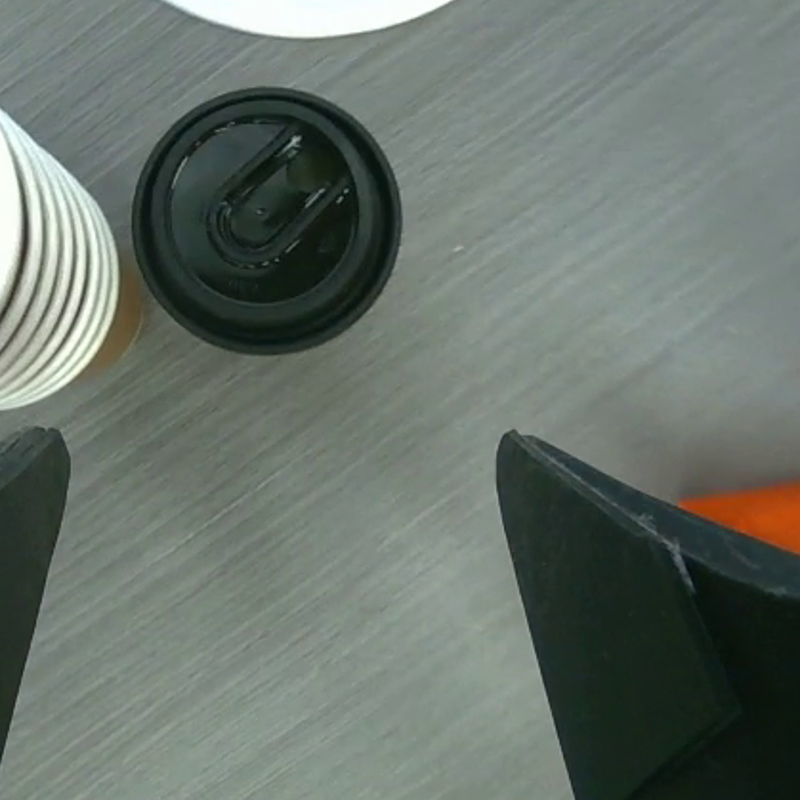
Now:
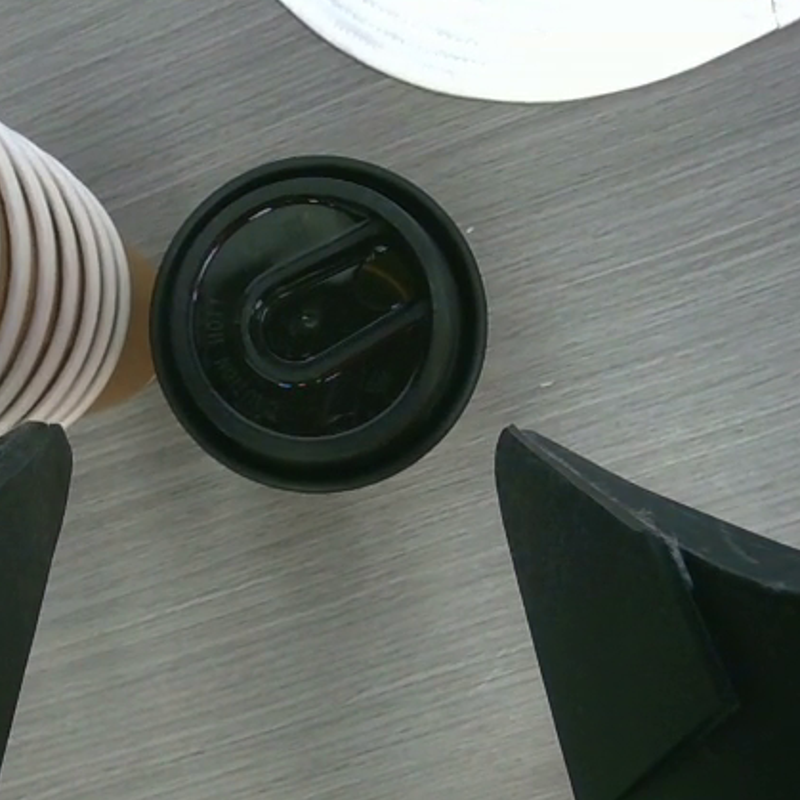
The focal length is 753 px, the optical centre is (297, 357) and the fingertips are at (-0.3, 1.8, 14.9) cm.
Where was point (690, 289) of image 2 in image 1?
[547, 142]
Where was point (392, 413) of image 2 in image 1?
[342, 266]
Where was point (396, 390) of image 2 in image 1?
[341, 246]
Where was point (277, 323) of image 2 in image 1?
[238, 218]
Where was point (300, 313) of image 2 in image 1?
[255, 208]
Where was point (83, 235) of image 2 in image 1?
[86, 220]
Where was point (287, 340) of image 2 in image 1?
[247, 230]
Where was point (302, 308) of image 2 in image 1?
[256, 204]
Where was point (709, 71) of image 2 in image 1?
out of view
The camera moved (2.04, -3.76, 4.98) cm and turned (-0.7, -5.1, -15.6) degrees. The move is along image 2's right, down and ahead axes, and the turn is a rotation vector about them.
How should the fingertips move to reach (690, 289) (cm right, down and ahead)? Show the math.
Match in image 1: (547, 142)
Lens distortion: small
Corrected for the turn = (547, 142) rotated by (0.7, 5.1, 15.6) degrees = (677, 211)
Shift in y = 211 - 289 = -78 px
Pixels from centre = 211 - 357 = -146 px
Depth = (focal length * move down - pixels from centre * move ahead) / shift = (753 * (-3.76) - (-146) * 4.98) / (-78) = (-2831.28 - (-727.08)) / (-78) = -2104.2 / (-78) = 27.0 cm
Right of the camera ~ 14.3 cm
Down from the camera ~ -2.5 cm
From the fingertips = (right, down, depth) - fingertips = (14.3, -2.5, 27.0) - (-0.3, 1.8, 14.9) = (14.6, -4.3, 12.1) cm
Is that point where the fingertips would close? no
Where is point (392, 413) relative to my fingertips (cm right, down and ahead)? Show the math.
Match in image 1: (342, 266)
Lens distortion: small
Corrected for the turn = (342, 266) rotated by (0.7, 5.1, 15.6) degrees = (434, 281)
Shift in y = 281 - 413 = -132 px
Pixels from centre = 281 - 357 = -76 px
Depth = (focal length * move down - pixels from centre * move ahead) / shift = (753 * (-3.76) - (-76) * 4.98) / (-132) = (-2831.28 - (-378.48)) / (-132) = -2452.8 / (-132) = 18.6 cm
Right of the camera = (x - centre x) * depth / focal length = (392 - 297) * 18.6 / 753 = 2.3 cm
Down from the camera = (y - centre y) * depth / focal length = (413 - 357) * 18.6 / 753 = 1.4 cm
From the fingertips = (right, down, depth) - fingertips = (2.3, 1.4, 18.6) - (-0.3, 1.8, 14.9) = (2.6, -0.4, 3.7) cm
Is that point where the fingertips would close? no
